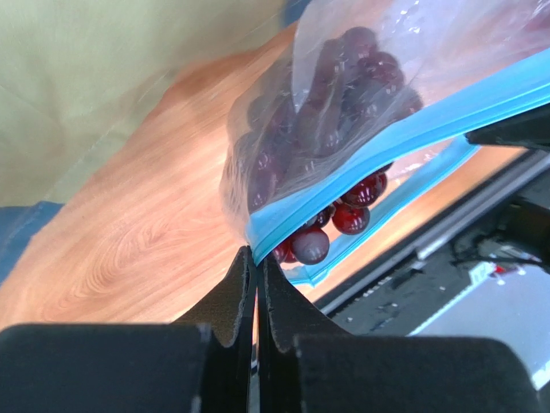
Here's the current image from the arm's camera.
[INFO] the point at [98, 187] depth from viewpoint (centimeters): 27.5
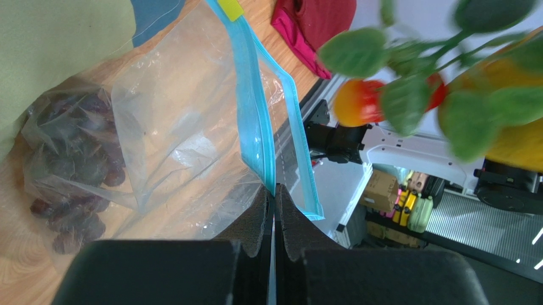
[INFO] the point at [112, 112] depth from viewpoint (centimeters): 27.3
